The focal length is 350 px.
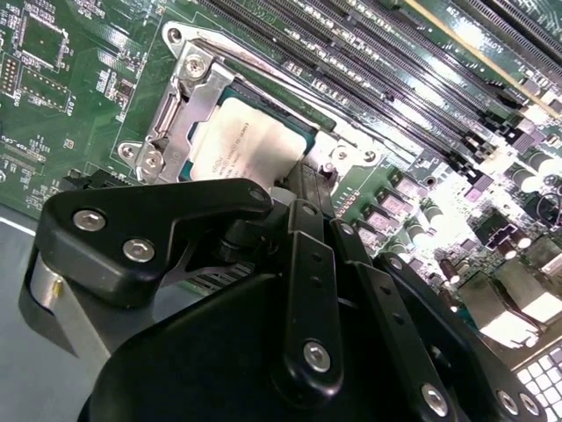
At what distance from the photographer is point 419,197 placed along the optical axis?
165 millimetres

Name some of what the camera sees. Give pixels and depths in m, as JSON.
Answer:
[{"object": "cpu", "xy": [241, 141], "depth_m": 0.147}, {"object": "metal-framed socket", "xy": [180, 98], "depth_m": 0.141}]

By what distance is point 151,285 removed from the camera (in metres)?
0.072

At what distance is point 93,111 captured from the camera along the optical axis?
15.1cm

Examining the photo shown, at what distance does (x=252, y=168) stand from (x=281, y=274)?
7.3 centimetres

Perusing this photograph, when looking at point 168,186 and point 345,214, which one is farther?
point 345,214

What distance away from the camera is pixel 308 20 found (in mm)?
128

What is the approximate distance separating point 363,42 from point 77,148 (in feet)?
0.439

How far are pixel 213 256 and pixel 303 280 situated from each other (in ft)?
0.126

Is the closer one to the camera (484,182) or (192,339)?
(192,339)

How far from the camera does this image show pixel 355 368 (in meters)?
0.075

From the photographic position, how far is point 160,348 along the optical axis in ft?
0.198

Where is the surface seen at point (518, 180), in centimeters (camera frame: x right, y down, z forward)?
(10.7, -1.2, 15.4)

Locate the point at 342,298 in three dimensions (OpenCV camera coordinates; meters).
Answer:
(0.018, 0.026, 0.102)

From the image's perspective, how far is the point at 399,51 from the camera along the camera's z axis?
0.434 ft

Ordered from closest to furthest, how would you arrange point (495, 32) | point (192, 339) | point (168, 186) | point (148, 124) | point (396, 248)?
1. point (192, 339)
2. point (168, 186)
3. point (495, 32)
4. point (148, 124)
5. point (396, 248)

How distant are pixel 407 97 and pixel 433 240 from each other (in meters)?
0.077

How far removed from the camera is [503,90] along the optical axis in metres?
0.126
